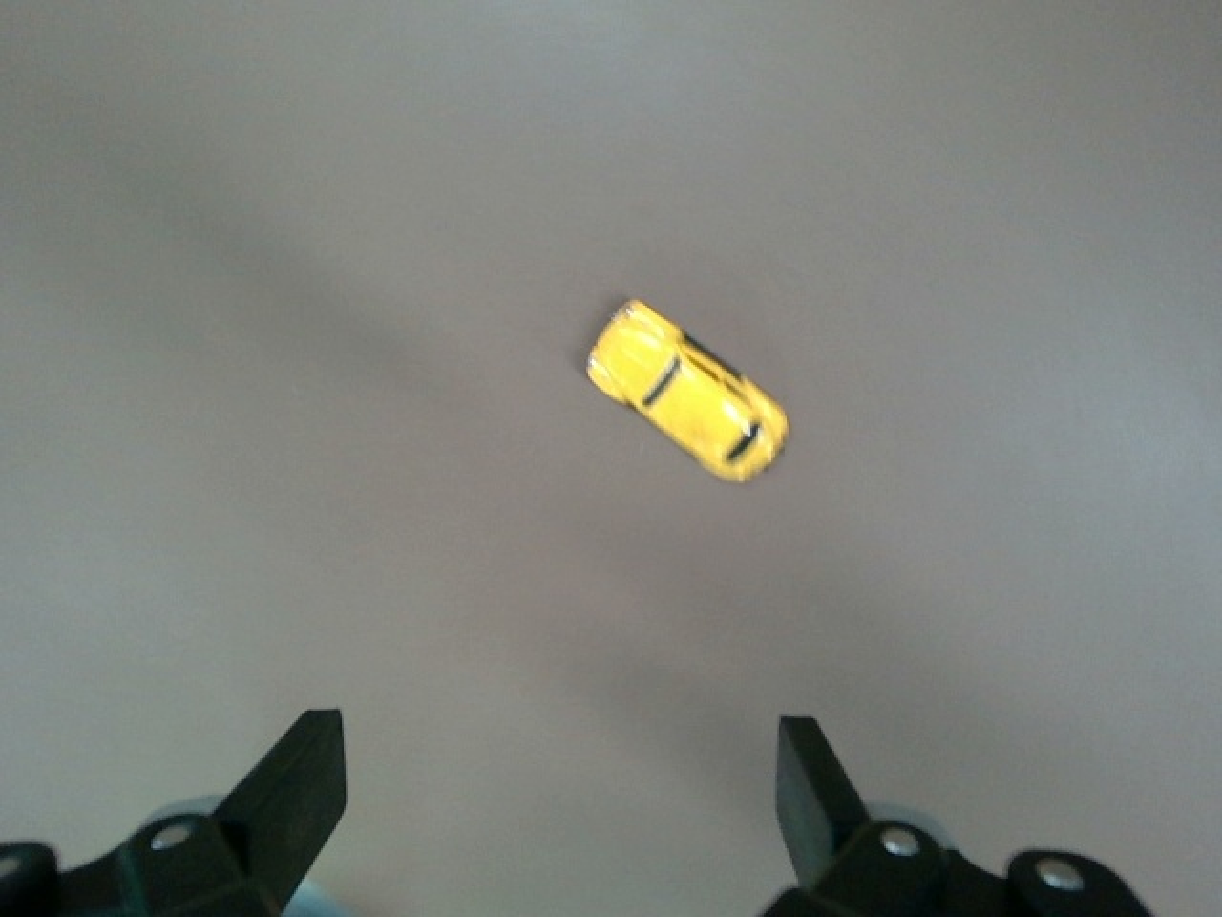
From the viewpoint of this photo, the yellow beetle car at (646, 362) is 35 centimetres away.
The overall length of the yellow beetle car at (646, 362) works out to 10 centimetres.
